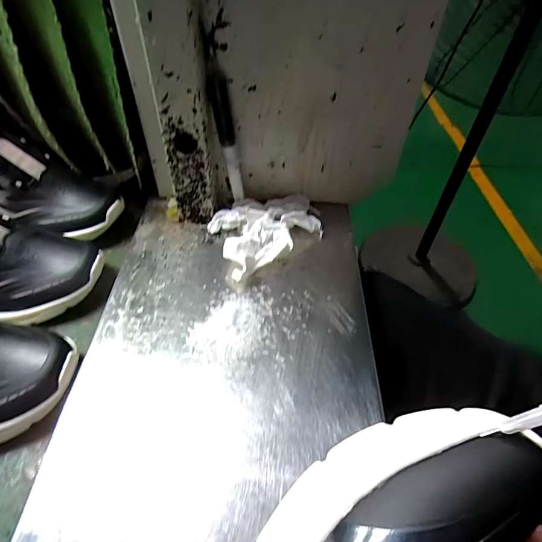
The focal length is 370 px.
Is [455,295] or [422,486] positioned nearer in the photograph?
[422,486]

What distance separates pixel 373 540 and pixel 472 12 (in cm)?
92.0

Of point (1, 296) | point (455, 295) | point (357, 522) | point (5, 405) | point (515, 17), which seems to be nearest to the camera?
point (357, 522)

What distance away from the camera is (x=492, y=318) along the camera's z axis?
1.167 m

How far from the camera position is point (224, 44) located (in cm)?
31.2

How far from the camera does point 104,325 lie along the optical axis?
0.325m

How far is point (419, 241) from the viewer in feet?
4.062

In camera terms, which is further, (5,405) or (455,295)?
(455,295)

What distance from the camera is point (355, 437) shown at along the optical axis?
159 mm

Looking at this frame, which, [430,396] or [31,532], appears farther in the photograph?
[430,396]

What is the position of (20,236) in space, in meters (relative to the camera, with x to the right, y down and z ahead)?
(-0.232, -0.032, 0.344)

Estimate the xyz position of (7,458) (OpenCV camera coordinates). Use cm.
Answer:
(-19.7, 14.0, 27.7)

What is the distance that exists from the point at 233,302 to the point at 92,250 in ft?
0.499

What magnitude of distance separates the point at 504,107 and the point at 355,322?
73.8cm

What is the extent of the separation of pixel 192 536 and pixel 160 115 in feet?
1.033

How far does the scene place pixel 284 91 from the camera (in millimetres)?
341

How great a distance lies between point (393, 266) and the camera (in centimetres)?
125.1

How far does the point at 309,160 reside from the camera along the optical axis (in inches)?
15.49

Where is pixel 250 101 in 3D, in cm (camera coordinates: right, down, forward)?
(-1.9, -15.9, 34.8)

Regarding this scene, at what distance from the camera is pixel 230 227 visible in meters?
0.394

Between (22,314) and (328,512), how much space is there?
1.054ft

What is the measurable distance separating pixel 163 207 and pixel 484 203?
52.36 inches

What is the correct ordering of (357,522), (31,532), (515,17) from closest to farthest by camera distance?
(357,522) < (31,532) < (515,17)
